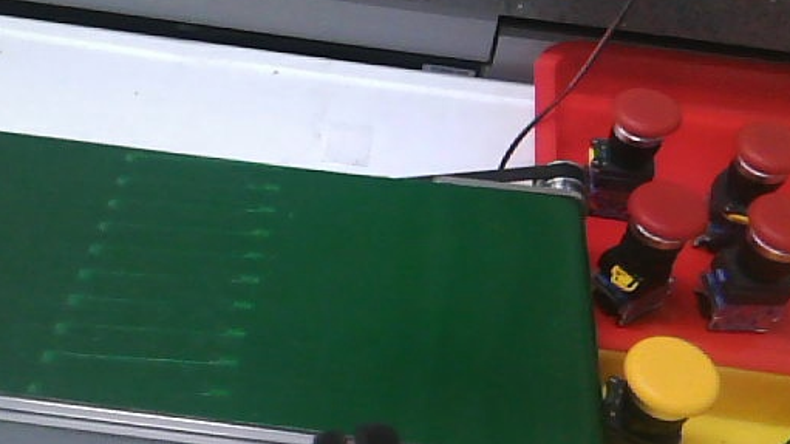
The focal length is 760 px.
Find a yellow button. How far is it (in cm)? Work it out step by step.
Position in the image: (673, 379)
Endpoints: (653, 338), (691, 415)
Span in the image = √((691 - 653)² + (415 - 338)²) = 86 px
True span ≈ 3.5 cm
Depth = focal length × true span / span in the image = 760 × 3.5 / 86 = 30.9 cm
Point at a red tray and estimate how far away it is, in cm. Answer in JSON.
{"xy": [721, 93], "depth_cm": 53.1}
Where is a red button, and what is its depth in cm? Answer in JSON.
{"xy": [667, 209], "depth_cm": 37.2}
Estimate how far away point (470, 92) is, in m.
0.550
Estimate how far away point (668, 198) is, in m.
0.376
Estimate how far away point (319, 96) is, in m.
0.540
